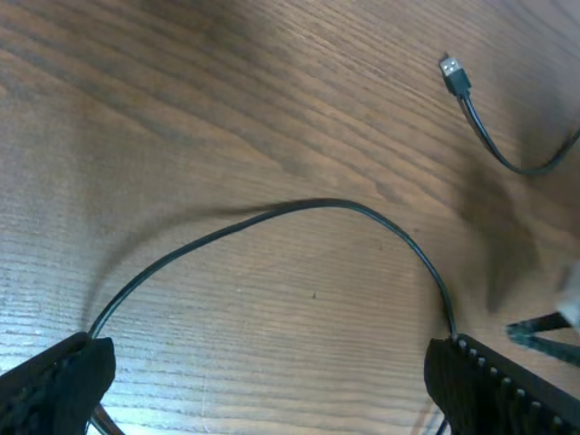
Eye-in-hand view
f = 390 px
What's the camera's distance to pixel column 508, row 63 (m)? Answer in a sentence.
Pixel column 508, row 63 has a depth from the camera of 0.368 m.
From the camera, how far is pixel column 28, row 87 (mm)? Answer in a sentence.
Looking through the camera, pixel column 28, row 87 is about 197 mm away.
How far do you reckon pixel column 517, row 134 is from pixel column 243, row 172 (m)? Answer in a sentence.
The distance of pixel column 517, row 134 from pixel column 243, row 172 is about 0.277 m.
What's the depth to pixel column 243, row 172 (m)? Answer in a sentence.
From the viewpoint of this photo, pixel column 243, row 172 is 0.253 m away.
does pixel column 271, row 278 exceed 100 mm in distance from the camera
yes
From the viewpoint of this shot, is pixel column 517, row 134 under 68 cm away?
yes
